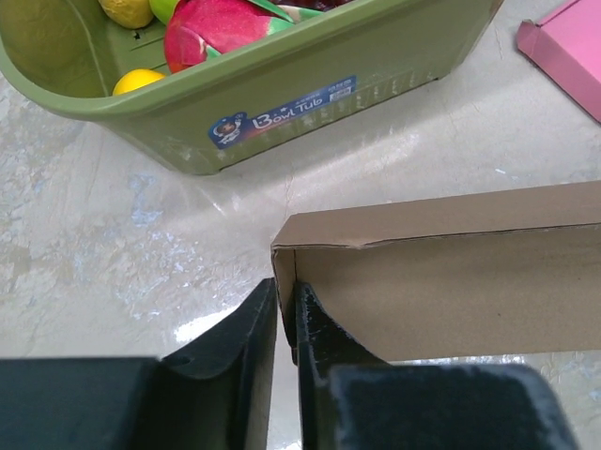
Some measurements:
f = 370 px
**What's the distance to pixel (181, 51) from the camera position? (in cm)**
About 27.7 cm.

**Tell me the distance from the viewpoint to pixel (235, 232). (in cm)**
About 34.8 cm.

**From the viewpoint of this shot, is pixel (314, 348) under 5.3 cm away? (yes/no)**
No.

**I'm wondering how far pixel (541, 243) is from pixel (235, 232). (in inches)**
About 10.2 in.

